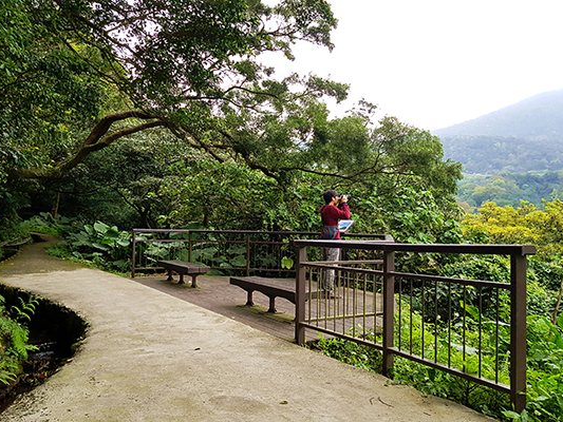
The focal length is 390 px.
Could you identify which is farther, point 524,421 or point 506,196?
point 506,196

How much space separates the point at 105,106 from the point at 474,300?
9.11 m

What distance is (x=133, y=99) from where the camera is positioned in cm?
930

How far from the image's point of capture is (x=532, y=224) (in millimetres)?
19018

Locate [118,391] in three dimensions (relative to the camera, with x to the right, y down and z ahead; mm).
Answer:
(-1186, 1322, 2906)

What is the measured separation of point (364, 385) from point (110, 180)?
624 inches

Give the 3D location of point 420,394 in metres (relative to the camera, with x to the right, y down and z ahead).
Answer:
(1.02, 1.34, 2.87)

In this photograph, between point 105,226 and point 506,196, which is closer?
point 105,226

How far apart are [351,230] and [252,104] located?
15.7 ft

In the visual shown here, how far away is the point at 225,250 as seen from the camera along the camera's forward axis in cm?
1114

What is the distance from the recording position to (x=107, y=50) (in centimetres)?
811

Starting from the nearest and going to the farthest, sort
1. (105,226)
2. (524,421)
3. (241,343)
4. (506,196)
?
(524,421), (241,343), (105,226), (506,196)

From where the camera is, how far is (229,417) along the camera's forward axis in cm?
248

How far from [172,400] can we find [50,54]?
732 cm

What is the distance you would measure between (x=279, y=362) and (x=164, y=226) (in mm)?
12991

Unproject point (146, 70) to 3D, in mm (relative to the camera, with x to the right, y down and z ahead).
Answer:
(-2620, -2737, 7716)

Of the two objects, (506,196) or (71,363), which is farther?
(506,196)

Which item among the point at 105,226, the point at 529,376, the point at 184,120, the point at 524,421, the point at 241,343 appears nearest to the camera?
the point at 524,421

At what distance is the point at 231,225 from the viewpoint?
11.5 meters

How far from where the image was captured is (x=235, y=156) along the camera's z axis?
40.1 ft

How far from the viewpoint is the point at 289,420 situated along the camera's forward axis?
2441mm

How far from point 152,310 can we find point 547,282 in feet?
42.0

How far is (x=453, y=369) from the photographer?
268 cm
